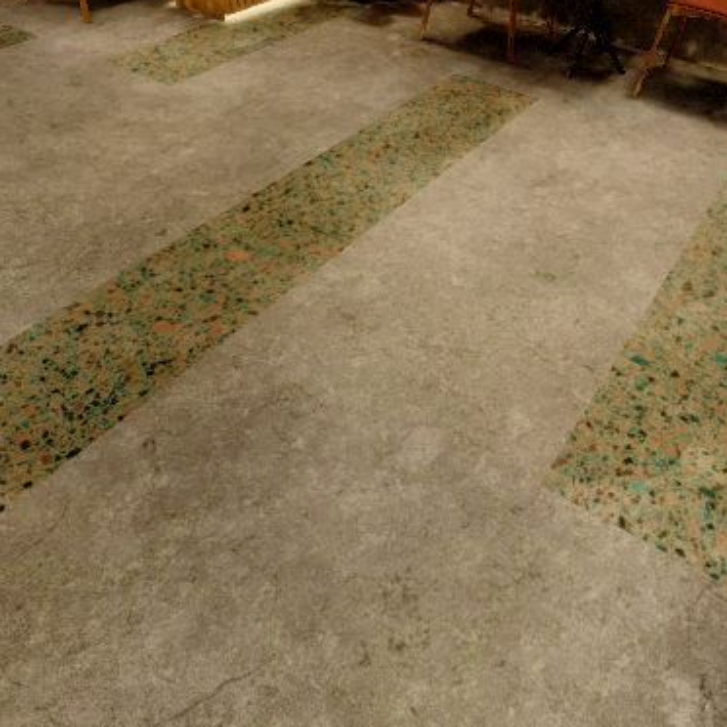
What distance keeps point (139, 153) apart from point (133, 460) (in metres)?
1.56

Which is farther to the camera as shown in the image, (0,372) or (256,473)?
(0,372)

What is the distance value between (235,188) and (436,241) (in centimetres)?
84

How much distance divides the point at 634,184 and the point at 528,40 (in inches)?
63.9

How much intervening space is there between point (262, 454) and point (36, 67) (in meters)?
2.75

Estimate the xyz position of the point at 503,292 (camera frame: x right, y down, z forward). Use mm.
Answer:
(467, -238, 2007)

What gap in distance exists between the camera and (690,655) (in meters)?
1.22

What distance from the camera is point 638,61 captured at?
10.8ft

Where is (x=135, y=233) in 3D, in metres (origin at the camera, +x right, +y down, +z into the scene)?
(-0.77, -0.46, 2.33)

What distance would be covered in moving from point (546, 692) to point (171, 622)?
767 mm

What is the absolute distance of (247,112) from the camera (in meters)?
2.95

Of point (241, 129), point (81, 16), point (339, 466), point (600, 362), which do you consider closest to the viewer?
point (339, 466)

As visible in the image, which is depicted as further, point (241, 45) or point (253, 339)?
point (241, 45)

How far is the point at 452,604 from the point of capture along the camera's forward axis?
4.40 feet

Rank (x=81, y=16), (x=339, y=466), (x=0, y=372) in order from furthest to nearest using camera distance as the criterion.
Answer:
1. (x=81, y=16)
2. (x=0, y=372)
3. (x=339, y=466)

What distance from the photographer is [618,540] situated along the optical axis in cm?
140

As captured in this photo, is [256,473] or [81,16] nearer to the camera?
[256,473]

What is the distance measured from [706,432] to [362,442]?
36.3 inches

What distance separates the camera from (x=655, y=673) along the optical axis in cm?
120

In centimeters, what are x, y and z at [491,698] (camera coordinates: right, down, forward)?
(25, 64, 121)

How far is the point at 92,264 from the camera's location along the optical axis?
7.27ft

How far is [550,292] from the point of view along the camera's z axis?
199cm

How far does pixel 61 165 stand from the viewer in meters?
2.67
